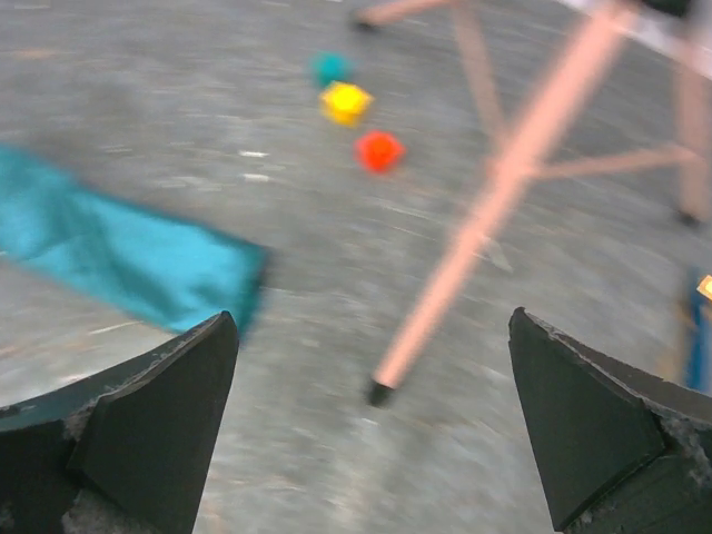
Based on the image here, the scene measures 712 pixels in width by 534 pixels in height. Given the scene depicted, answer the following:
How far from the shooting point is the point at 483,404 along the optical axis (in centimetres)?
39.4

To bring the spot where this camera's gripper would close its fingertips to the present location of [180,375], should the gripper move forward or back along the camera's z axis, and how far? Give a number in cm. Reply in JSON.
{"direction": "back", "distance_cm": 4.1}

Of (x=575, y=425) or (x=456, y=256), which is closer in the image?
(x=575, y=425)

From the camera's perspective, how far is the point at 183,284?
387mm

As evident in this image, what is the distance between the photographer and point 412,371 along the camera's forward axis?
39.8 cm

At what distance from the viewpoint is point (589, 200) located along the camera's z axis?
45.9cm

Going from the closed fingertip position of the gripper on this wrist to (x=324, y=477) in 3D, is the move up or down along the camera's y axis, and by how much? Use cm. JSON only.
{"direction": "down", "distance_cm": 14.4}

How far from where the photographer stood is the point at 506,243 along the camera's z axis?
0.439 meters

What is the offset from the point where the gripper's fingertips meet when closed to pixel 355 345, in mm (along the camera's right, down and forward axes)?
(-5, 48, 251)

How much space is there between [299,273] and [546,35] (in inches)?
14.93

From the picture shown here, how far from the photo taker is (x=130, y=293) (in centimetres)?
38.2

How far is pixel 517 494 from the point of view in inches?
14.76

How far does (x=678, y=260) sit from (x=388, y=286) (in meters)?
0.284

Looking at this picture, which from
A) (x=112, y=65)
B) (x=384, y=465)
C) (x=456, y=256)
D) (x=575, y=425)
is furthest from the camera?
(x=112, y=65)

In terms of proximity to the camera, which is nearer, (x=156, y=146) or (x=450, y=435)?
(x=450, y=435)

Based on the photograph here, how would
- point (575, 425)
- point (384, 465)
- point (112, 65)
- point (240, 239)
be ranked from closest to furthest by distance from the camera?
point (575, 425), point (384, 465), point (240, 239), point (112, 65)

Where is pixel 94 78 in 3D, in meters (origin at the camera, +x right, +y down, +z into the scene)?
(-0.243, -0.175, 0.455)

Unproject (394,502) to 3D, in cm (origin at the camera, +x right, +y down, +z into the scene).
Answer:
(3.0, 18.1, 36.7)

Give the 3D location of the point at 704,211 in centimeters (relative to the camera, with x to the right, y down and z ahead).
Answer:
(35.2, -5.6, 46.6)

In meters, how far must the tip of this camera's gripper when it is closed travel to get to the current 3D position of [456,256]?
0.161

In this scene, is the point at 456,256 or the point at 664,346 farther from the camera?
the point at 664,346

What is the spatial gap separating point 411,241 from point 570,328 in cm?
16.1

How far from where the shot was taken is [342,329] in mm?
403

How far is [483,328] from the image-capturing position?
0.413m

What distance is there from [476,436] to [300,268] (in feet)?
0.662

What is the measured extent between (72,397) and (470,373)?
35.4 centimetres

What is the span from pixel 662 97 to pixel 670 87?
1.8 cm
